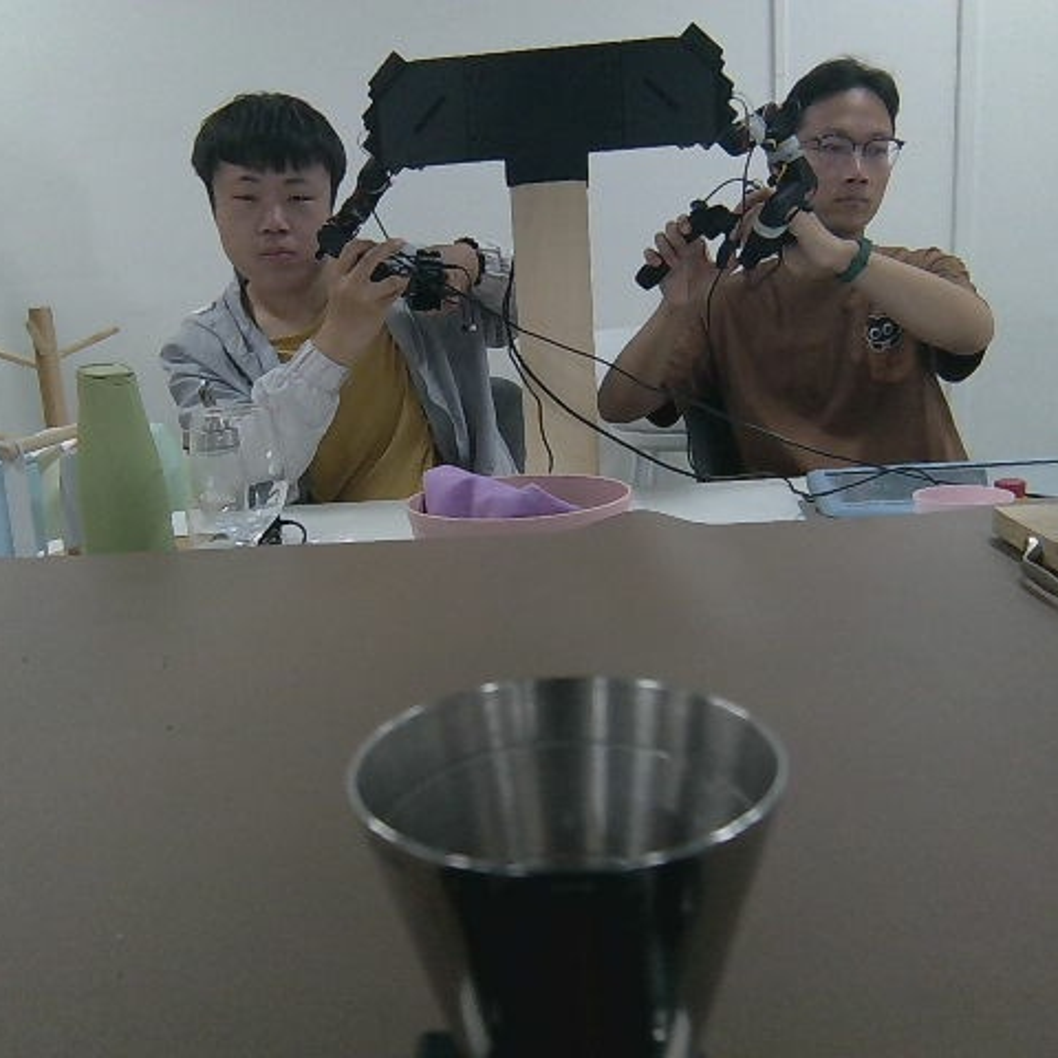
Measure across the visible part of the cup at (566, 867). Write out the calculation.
Actual span ≈ 3.7 cm
Edge pixels: (382, 867), (754, 867)
Span in pixels = 754 - 382 = 372 px
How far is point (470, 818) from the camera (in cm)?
13.0
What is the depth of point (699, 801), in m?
0.126
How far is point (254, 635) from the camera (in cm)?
53.9
